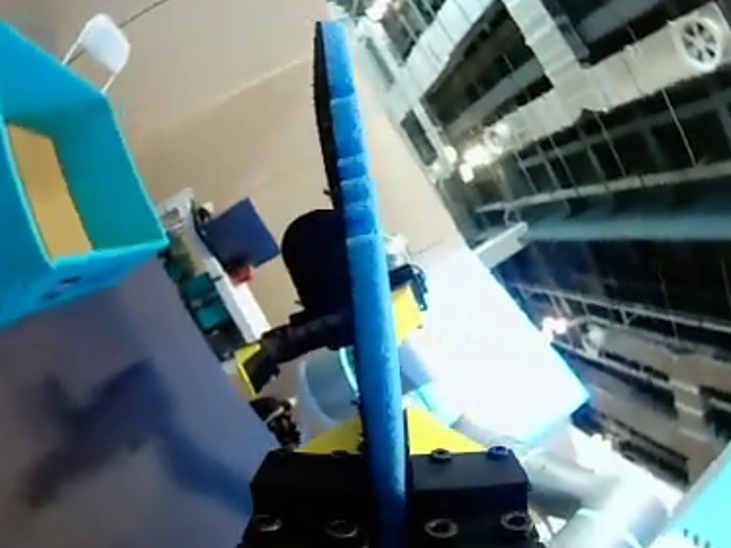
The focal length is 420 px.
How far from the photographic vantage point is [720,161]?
3184mm

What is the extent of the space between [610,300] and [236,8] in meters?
6.191

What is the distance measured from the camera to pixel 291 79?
98.20 inches

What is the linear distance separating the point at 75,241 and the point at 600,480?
85.6 cm

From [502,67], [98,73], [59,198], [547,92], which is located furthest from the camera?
[502,67]

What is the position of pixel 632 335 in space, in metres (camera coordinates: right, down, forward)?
(4.031, 1.005, 5.342)

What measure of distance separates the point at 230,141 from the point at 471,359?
191.7 centimetres

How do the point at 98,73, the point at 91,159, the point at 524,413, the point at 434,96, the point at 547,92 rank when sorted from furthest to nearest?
the point at 434,96 → the point at 547,92 → the point at 98,73 → the point at 524,413 → the point at 91,159

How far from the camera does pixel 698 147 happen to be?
11.144 feet

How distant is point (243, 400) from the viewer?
98.7cm

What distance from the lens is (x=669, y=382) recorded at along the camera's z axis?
4833 millimetres

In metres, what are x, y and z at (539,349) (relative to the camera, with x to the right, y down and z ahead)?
(0.825, 0.370, 1.835)

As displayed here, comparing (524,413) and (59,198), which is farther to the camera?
(524,413)

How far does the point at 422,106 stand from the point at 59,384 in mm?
7175

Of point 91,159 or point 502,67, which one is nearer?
point 91,159

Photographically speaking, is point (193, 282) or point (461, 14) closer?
point (193, 282)

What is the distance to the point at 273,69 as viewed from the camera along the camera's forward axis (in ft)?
8.053

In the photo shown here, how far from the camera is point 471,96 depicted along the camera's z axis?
6241mm

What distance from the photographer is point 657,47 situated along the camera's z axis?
2.771 metres

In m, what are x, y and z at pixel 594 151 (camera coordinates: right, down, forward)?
(3.166, -1.680, 4.940)

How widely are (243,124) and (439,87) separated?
5.136 metres

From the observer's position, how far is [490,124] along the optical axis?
6033mm

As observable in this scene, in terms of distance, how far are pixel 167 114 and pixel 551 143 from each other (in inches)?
208.35
